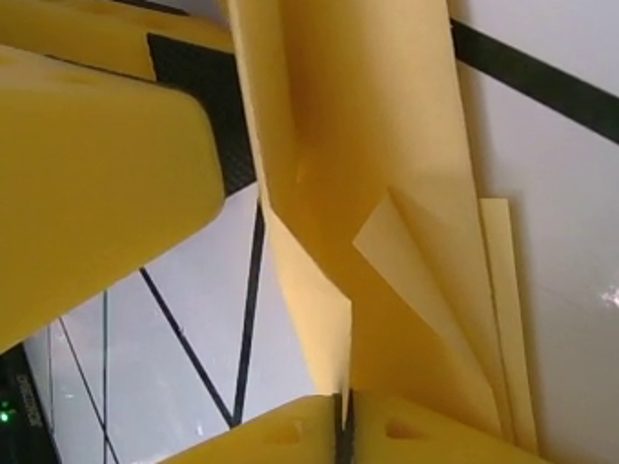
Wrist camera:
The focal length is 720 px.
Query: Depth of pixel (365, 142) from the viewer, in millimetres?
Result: 91 mm.
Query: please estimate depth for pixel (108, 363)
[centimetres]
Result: 26.2 cm.
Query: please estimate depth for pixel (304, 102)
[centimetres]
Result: 10.0 cm.
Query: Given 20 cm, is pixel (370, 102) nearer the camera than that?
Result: Yes.
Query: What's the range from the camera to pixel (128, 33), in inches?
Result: 4.3 in.
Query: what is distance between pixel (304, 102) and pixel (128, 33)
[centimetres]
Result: 3.1 cm.
